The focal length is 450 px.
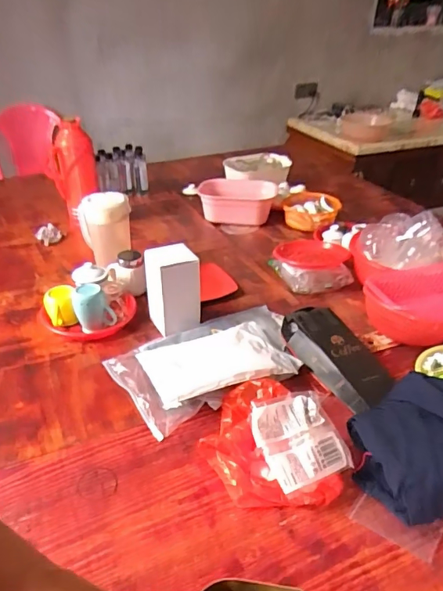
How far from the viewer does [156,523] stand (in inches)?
28.34

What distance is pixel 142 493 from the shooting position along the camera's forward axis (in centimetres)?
76.7

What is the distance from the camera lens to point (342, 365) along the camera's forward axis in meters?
1.012

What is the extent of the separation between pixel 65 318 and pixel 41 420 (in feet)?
1.158

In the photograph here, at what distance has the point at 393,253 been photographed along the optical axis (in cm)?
141.2

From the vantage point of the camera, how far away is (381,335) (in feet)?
3.970

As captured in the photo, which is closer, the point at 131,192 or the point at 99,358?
the point at 99,358

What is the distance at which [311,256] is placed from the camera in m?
1.527

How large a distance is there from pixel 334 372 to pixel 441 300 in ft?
1.396

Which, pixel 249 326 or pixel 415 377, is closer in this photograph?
pixel 415 377

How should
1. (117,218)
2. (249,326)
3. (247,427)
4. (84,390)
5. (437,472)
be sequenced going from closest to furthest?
(437,472) → (247,427) → (84,390) → (249,326) → (117,218)

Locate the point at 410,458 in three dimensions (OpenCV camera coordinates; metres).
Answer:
(0.327, 0.287, 0.748)

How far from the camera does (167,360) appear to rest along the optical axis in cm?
107.3

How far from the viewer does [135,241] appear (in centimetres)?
176.1

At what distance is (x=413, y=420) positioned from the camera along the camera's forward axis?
78.8cm

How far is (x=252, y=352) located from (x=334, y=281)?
1.591 ft

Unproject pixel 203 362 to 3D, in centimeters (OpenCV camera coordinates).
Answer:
(-4.2, 16.6, 104.1)

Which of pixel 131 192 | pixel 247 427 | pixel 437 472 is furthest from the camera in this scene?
pixel 131 192

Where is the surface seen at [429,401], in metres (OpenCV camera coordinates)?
(0.373, 0.198, 0.802)

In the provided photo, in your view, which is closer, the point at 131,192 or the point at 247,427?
the point at 247,427

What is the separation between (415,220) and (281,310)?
0.474 meters

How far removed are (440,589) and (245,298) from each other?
35.97 inches

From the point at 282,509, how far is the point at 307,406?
0.639ft
